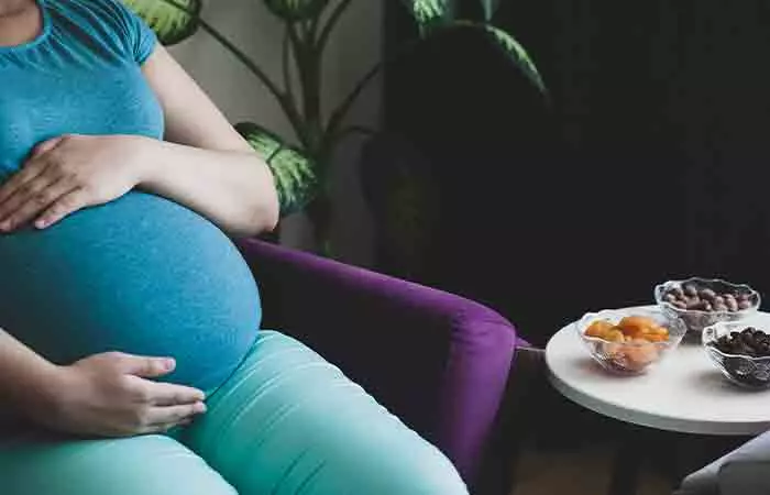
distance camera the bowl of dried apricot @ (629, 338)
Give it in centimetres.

~235.0 cm

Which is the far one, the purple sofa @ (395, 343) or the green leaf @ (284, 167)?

the green leaf

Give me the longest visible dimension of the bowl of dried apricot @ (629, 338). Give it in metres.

~0.134 m

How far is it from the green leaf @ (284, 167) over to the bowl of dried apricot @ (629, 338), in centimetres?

~77.2 cm

